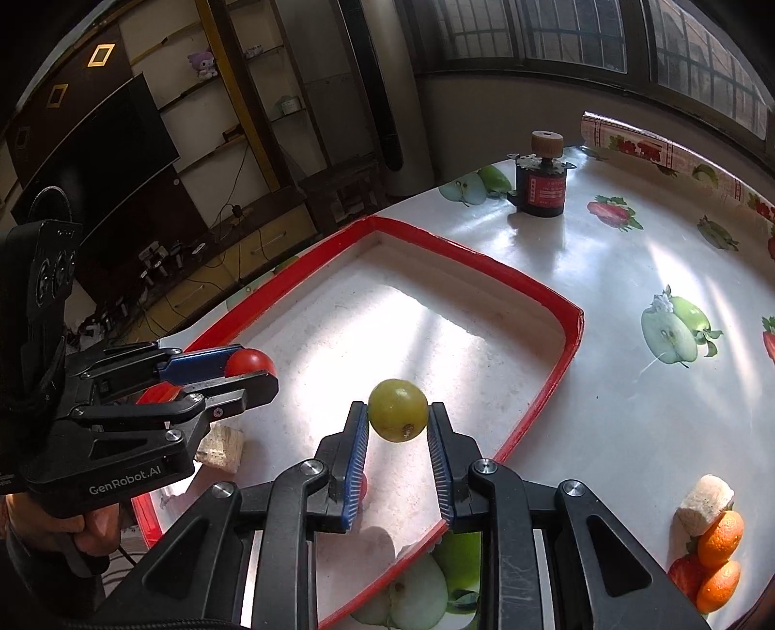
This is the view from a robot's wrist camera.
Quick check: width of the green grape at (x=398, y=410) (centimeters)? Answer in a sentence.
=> Side to side, the width of the green grape at (x=398, y=410) is about 2.4 cm.
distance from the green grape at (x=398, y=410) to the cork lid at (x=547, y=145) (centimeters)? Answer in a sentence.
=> The 3D distance between the green grape at (x=398, y=410) and the cork lid at (x=547, y=145) comes to 27.7 cm.
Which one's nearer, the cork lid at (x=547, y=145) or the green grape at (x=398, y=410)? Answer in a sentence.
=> Of the cork lid at (x=547, y=145) and the green grape at (x=398, y=410), the shallower in depth is the green grape.
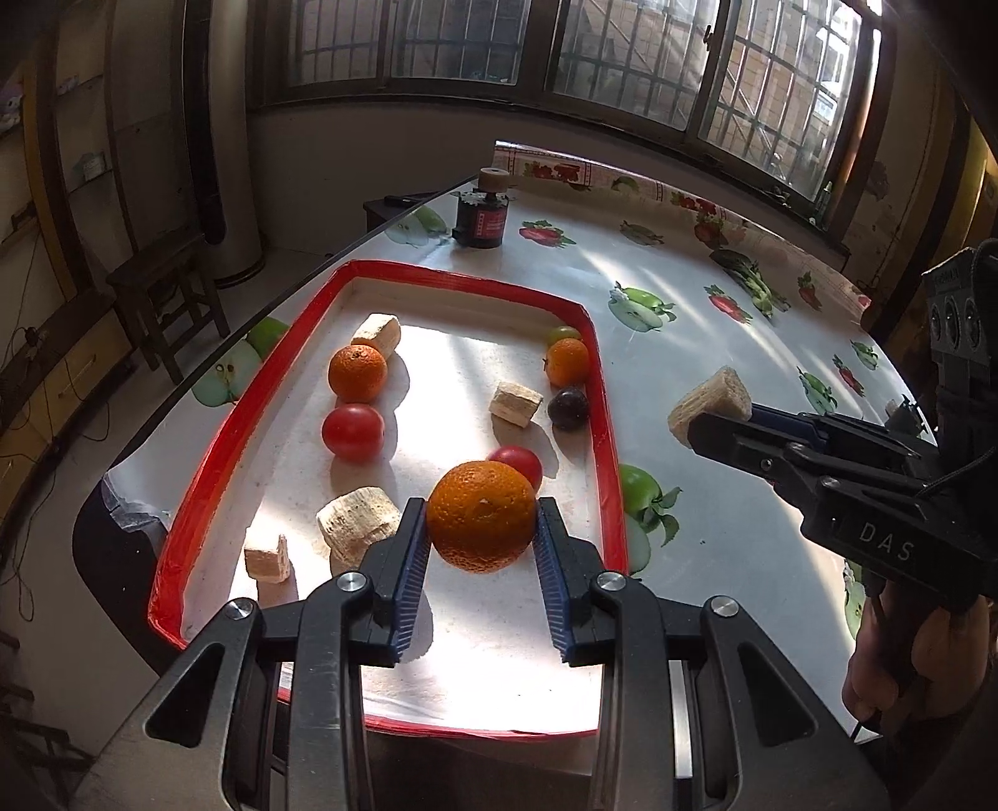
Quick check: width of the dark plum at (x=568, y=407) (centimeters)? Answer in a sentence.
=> Side to side, the width of the dark plum at (x=568, y=407) is about 2.7 cm.
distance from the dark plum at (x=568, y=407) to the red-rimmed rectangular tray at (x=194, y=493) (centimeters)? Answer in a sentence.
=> The 3D distance between the dark plum at (x=568, y=407) and the red-rimmed rectangular tray at (x=194, y=493) comes to 21.4 cm.
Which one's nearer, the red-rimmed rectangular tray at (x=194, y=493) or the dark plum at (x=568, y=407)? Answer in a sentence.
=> Of the red-rimmed rectangular tray at (x=194, y=493) and the dark plum at (x=568, y=407), the shallower in depth is the red-rimmed rectangular tray.
